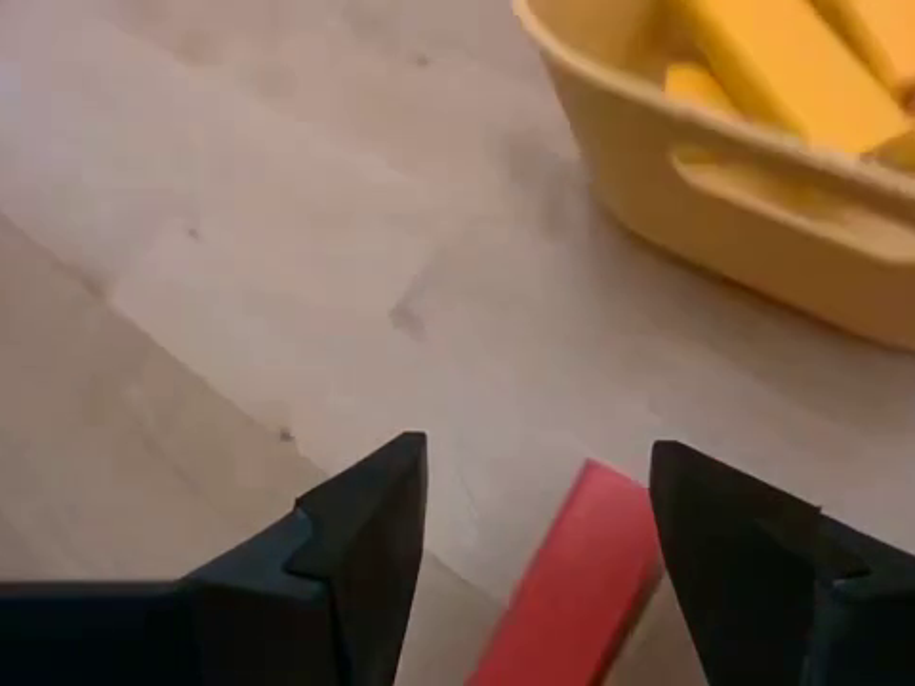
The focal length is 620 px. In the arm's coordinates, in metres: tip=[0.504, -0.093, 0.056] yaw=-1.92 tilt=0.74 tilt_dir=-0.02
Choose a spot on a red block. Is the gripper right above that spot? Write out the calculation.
Red block: at (578, 568)
Spot straight below the gripper: (576, 480)
Offset right in the image ≈ -0.001 m
Offset up in the image ≈ -0.021 m
Image right, in the arm's axes = (cos(yaw), sin(yaw)) = (cos(-1.92), sin(-1.92)) = (-0.342, -0.940)
Image up, in the arm's axes = (-sin(yaw), cos(yaw)) = (0.940, -0.342)
Move = offset right × image right + offset up × image up = -0.001 × (-0.342, -0.940) + (-0.021) × (0.940, -0.342) = (-0.019, 0.008) m
New position = tip + move = (0.504, -0.093) + (-0.019, 0.008) = (0.485, -0.085) m
Length of the move = √((-0.019)² + 0.008²) = 0.021 m
Lined up (within 0.02 m)? 0.021 ≥ 0.02, so no
